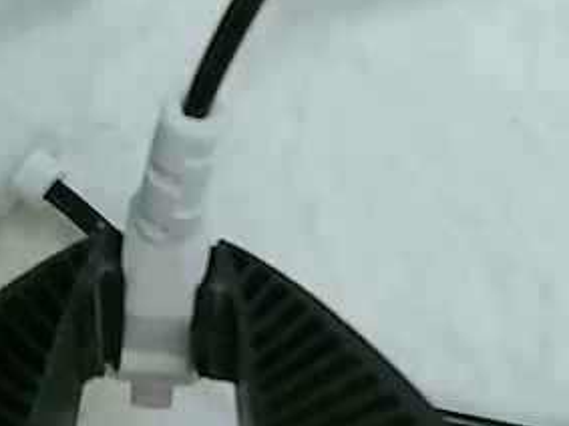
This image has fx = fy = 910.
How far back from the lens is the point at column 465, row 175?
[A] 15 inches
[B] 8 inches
B
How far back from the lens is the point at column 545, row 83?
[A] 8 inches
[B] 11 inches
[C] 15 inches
A
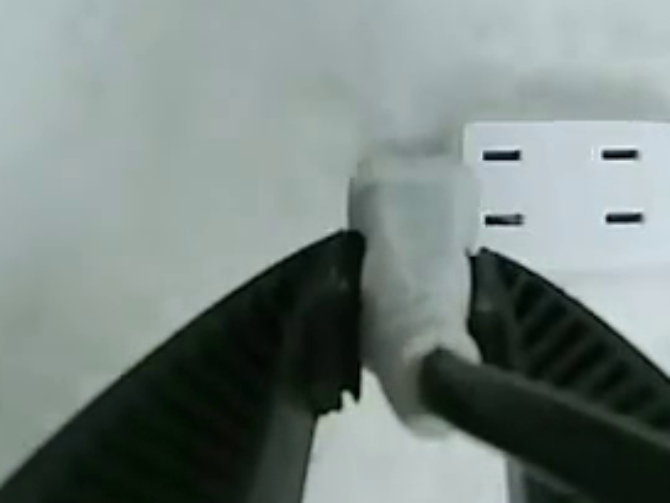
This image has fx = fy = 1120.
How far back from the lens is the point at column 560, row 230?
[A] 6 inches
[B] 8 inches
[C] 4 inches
B
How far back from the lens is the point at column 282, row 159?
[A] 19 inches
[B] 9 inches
B
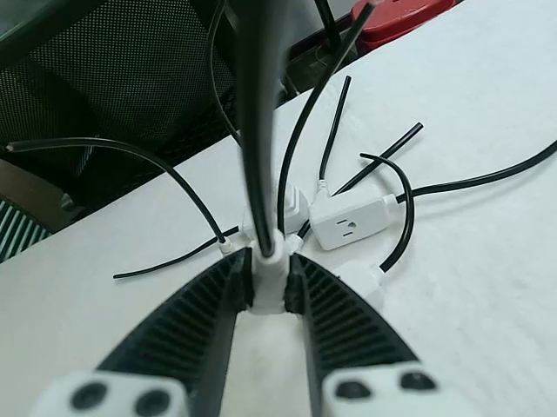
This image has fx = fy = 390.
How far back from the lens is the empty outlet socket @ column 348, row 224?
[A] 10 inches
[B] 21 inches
A
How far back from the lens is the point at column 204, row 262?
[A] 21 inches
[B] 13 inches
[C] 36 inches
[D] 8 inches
B
